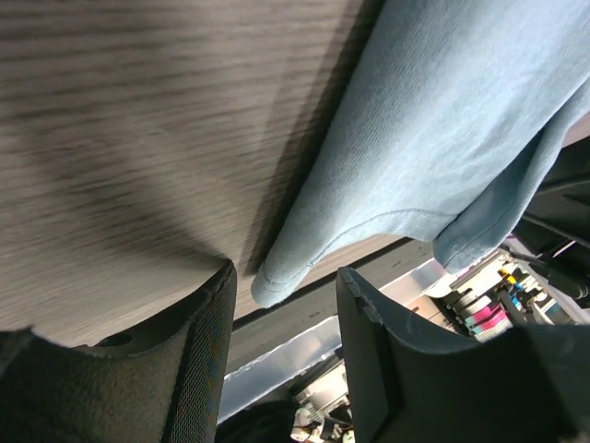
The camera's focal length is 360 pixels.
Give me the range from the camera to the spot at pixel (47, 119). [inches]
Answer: 2.4
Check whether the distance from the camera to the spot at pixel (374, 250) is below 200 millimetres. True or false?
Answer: false
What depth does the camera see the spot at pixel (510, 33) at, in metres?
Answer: 0.101
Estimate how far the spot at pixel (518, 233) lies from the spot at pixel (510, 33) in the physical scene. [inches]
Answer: 15.9
